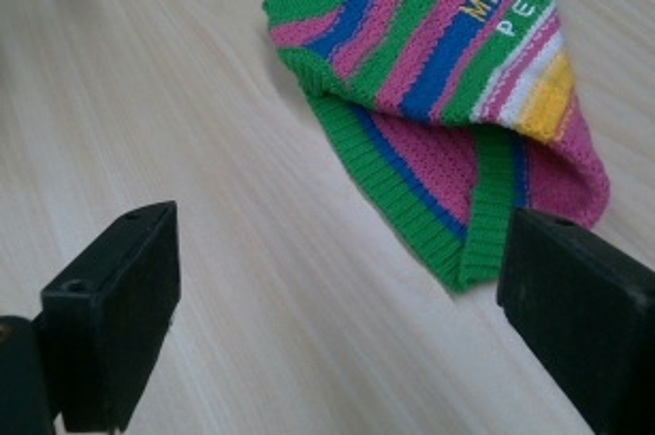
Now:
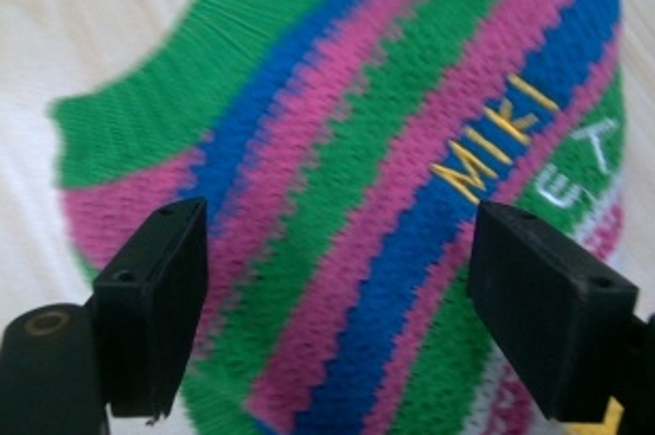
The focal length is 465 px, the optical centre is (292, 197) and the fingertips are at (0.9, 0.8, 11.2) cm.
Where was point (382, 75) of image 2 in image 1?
out of view
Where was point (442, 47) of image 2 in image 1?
out of view
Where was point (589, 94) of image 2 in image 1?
out of view
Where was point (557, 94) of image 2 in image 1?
out of view
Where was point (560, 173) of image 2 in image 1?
[523, 3]
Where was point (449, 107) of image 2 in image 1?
out of view
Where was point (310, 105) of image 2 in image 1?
out of view
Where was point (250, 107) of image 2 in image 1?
out of view
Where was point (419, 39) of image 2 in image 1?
out of view
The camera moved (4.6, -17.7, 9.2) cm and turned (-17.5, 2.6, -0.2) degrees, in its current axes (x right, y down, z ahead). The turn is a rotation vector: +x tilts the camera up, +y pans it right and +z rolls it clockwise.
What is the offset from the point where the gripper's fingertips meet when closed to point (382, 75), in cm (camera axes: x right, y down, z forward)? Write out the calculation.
In image 1: out of view, so can't triangulate
Depth: about 13.4 cm
Right of the camera = (x - centre x) * depth / focal length = (382 - 292) * 13.4 / 465 = 2.6 cm
Down from the camera = (y - centre y) * depth / focal length = (75 - 197) * 13.4 / 465 = -3.5 cm
From the fingertips = (right, down, depth) - fingertips = (2.6, -3.5, 13.4) - (0.9, 0.8, 11.2) = (1.7, -4.3, 2.2) cm
Is that point where the fingertips would close? no
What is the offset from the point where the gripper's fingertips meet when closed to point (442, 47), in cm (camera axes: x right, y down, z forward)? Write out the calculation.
In image 1: out of view, so can't triangulate
Depth: about 13.4 cm
Right of the camera = (x - centre x) * depth / focal length = (442 - 292) * 13.4 / 465 = 4.3 cm
Down from the camera = (y - centre y) * depth / focal length = (47 - 197) * 13.4 / 465 = -4.3 cm
From the fingertips = (right, down, depth) - fingertips = (4.3, -4.3, 13.4) - (0.9, 0.8, 11.2) = (3.4, -5.1, 2.2) cm
Is that point where the fingertips would close? no
